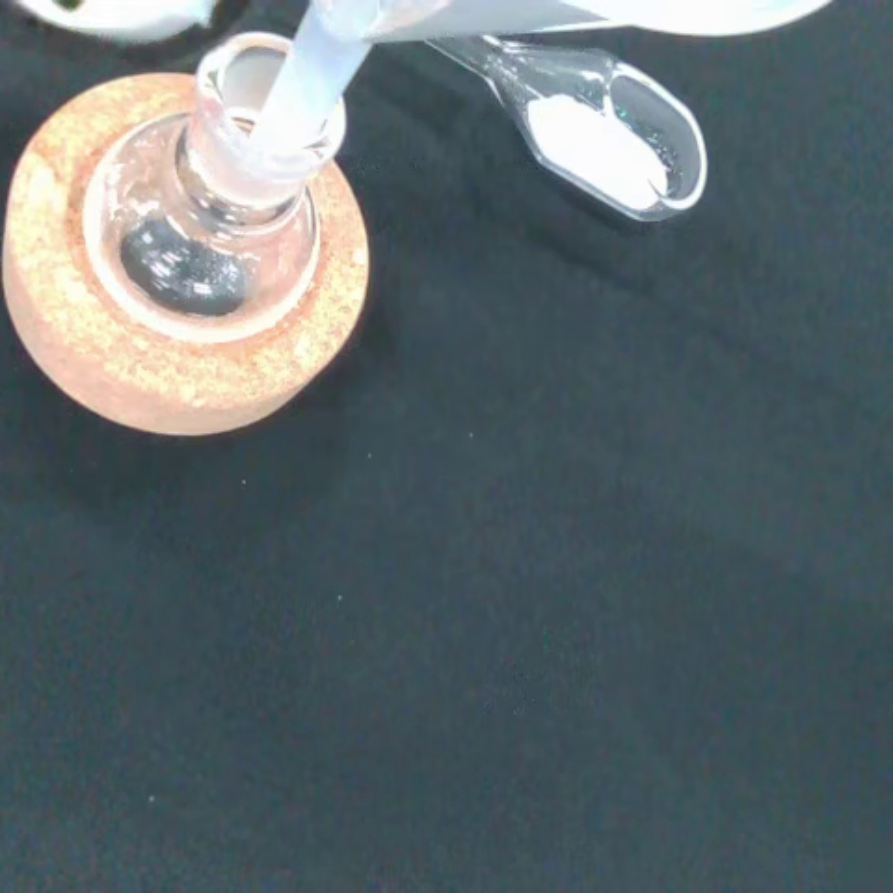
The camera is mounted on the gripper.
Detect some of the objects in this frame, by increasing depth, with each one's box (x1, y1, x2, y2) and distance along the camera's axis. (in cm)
glass flask: [82, 33, 346, 342], 23.5 cm
round cork stand: [2, 74, 368, 435], 24.3 cm
clear plastic spoon: [430, 35, 707, 221], 33.3 cm
white powder: [526, 95, 668, 210], 33.5 cm

